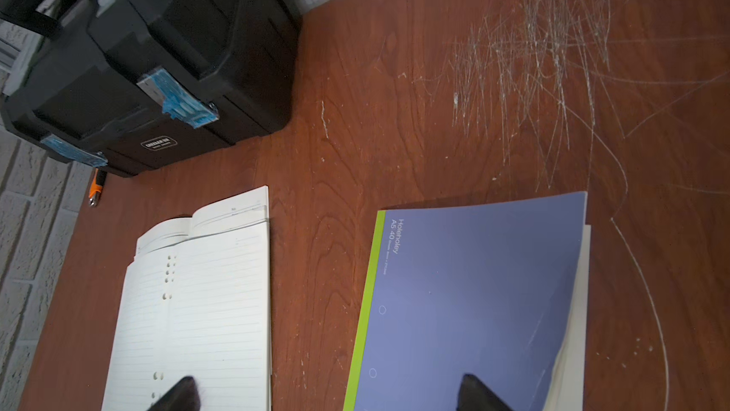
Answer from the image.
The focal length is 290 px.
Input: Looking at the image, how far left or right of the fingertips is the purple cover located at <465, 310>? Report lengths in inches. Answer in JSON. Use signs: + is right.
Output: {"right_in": 3.9}
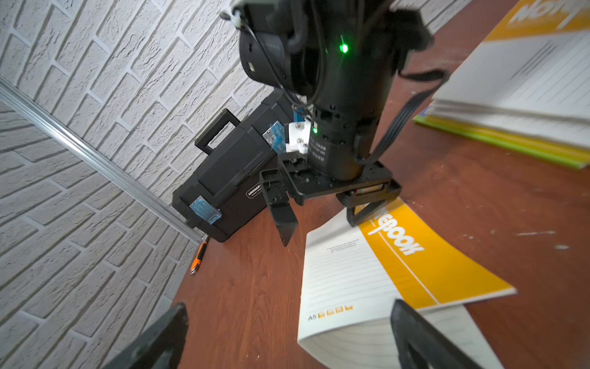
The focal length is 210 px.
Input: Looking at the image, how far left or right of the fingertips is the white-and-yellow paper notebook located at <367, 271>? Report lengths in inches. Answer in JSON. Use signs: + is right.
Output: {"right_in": 3.3}
